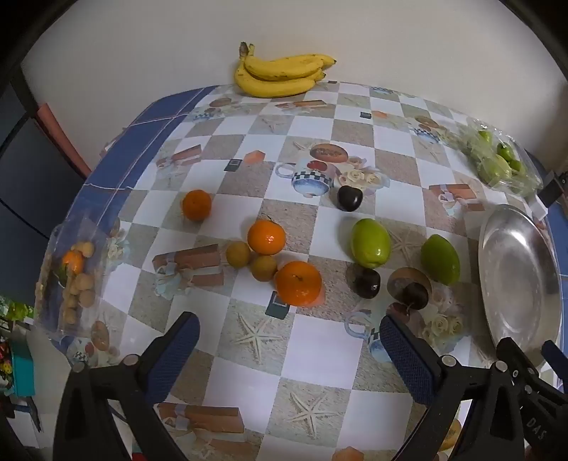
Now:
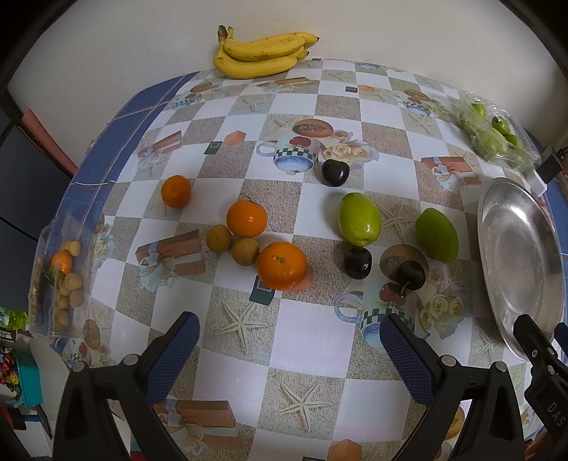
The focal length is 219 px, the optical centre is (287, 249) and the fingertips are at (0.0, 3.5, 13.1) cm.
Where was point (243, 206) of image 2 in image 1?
[264, 226]
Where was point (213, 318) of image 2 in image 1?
[229, 329]
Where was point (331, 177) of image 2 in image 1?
[345, 202]
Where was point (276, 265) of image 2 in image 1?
[294, 283]
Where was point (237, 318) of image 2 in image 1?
[252, 330]
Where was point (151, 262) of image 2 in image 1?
[168, 271]
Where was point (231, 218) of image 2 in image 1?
[252, 236]
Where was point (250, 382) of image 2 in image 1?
[261, 390]
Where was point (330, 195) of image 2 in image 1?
[344, 219]
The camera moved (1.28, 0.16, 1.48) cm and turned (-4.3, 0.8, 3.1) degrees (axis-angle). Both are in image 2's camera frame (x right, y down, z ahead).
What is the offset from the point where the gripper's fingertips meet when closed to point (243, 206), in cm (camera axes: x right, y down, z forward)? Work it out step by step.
In image 1: (264, 226)
Lens distortion: too large to triangulate
Depth by eye: about 18.5 cm
Right of the camera: about -3.9 cm
Down from the camera: about -3.7 cm
Offset = (right, down, depth) - fingertips = (-3.9, -3.7, 18.5) - (0.0, 3.5, 13.1) = (-3.9, -7.2, 5.4) cm
Would the fingertips close on that exact spot? no
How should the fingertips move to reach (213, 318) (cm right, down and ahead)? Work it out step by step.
In image 1: (229, 329)
Lens distortion: too large to triangulate
Depth by eye: about 18.5 cm
Right of the camera: about -6.8 cm
Down from the camera: about 6.4 cm
Offset = (right, down, depth) - fingertips = (-6.8, 6.4, 18.5) - (0.0, 3.5, 13.1) = (-6.8, 2.9, 5.4) cm
Would the fingertips close on that exact spot? no
